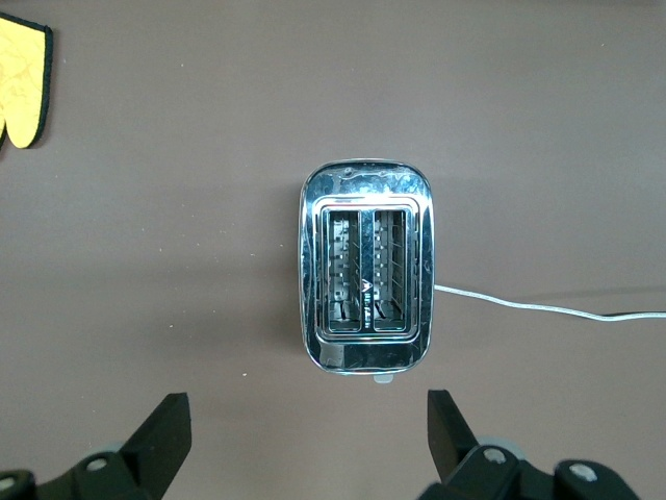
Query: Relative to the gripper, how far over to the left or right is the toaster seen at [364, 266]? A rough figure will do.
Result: The sideways correction needed to align the end effector with the toaster seen at [364, 266] is 0.05m right.
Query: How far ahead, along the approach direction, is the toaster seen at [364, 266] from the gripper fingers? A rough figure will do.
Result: Ignoring sideways offset, the toaster seen at [364, 266] is ahead of the fingertips along the gripper's axis by 0.30m.
